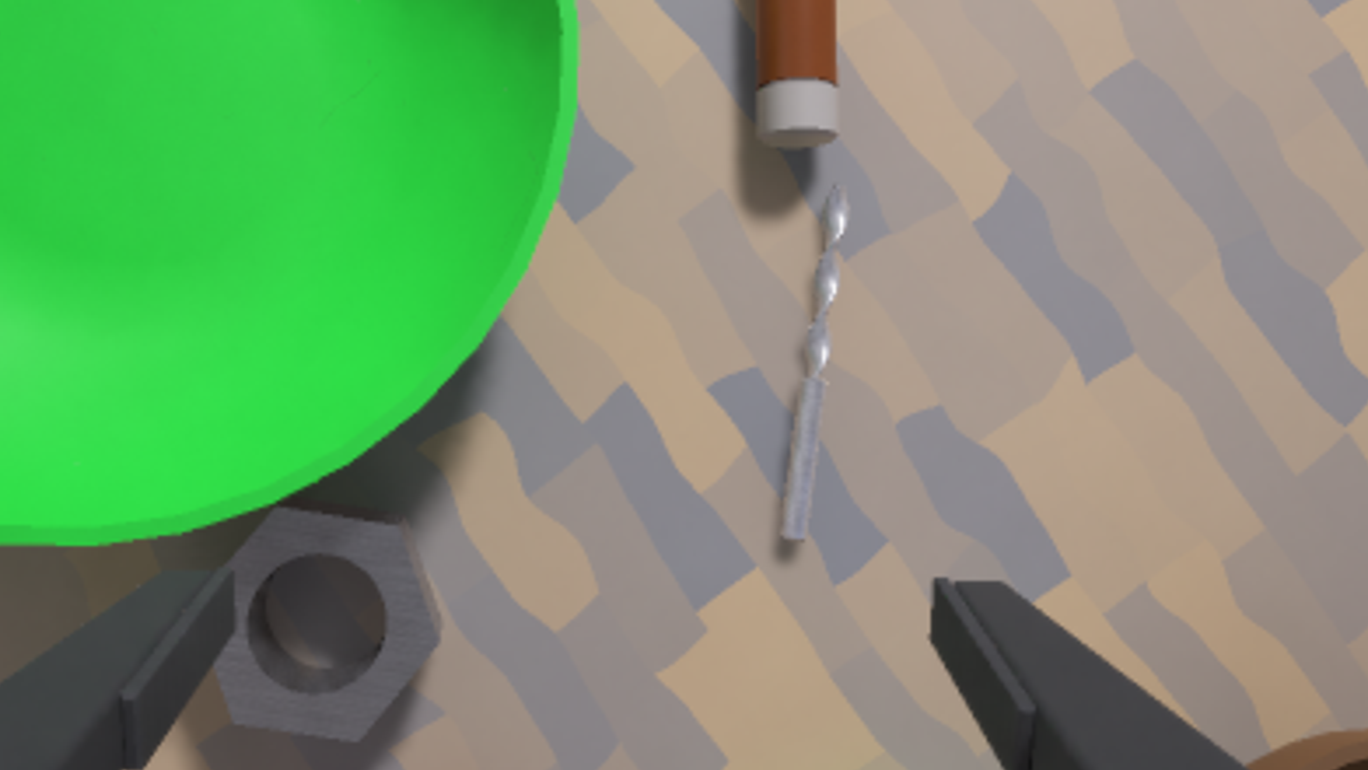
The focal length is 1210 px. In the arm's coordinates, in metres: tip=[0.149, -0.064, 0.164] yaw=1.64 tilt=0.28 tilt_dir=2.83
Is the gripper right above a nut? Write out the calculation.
Nut: at (306, 687)
Spot straight below the gripper: (549, 536)
Error right in the image ~ -0.045 m
Error up in the image ~ -0.025 m
Image right, in the arm's axes = (cos(yaw), sin(yaw)) = (cos(1.64), sin(1.64)) = (-0.069, 0.998)
Image up, in the arm's axes = (-sin(yaw), cos(yaw)) = (-0.998, -0.069)
Move = error right * image right + error up * image up = -0.045 * (-0.069, 0.998) + (-0.025) * (-0.998, -0.069) = (0.028, -0.043) m
Goal = tip + move = (0.149, -0.064) + (0.028, -0.043) = (0.177, -0.107) m
Distance to move = sqrt(0.028**2 + (-0.043)**2) = 0.051 m
Lined up (within 0.02 m)? 0.051 >= 0.02, so no
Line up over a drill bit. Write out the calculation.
Drill bit: at (813, 379)
Spot straight below the gripper: (549, 536)
Error right in the image ~ 0.052 m
Error up in the image ~ 0.031 m
Image right, in the arm's axes = (cos(yaw), sin(yaw)) = (cos(1.64), sin(1.64)) = (-0.069, 0.998)
Image up, in the arm's axes = (-sin(yaw), cos(yaw)) = (-0.998, -0.069)
Move = error right * image right + error up * image up = 0.052 * (-0.069, 0.998) + 0.031 * (-0.998, -0.069) = (-0.035, 0.050) m
Goal = tip + move = (0.149, -0.064) + (-0.035, 0.050) = (0.114, -0.014) m
Distance to move = sqrt((-0.035)**2 + 0.050**2) = 0.061 m
Lined up to begin with (within 0.02 m)? 0.061 >= 0.02, so no
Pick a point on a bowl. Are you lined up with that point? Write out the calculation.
Bowl: at (106, 64)
Spot straight below the gripper: (549, 536)
Error right in the image ~ -0.089 m
Error up in the image ~ 0.091 m
Image right, in the arm's axes = (cos(yaw), sin(yaw)) = (cos(1.64), sin(1.64)) = (-0.069, 0.998)
Image up, in the arm's axes = (-sin(yaw), cos(yaw)) = (-0.998, -0.069)
Move = error right * image right + error up * image up = -0.089 * (-0.069, 0.998) + 0.091 * (-0.998, -0.069) = (-0.085, -0.095) m
Goal = tip + move = (0.149, -0.064) + (-0.085, -0.095) = (0.064, -0.159) m
Distance to move = sqrt((-0.085)**2 + (-0.095)**2) = 0.127 m
Lined up (within 0.02 m)? 0.127 >= 0.02, so no
